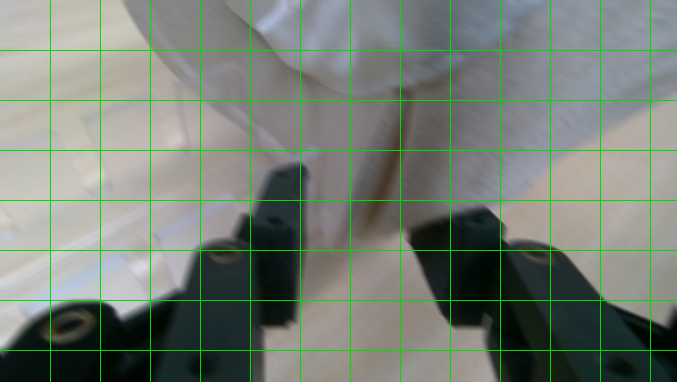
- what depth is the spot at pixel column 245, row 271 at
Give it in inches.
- 2.7 inches
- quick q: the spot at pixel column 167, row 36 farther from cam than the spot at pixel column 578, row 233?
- No
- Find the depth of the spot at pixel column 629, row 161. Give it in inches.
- 10.5 inches
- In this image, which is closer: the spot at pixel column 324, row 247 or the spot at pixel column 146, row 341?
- The spot at pixel column 146, row 341
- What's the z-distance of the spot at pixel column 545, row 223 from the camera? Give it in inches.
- 8.9 inches
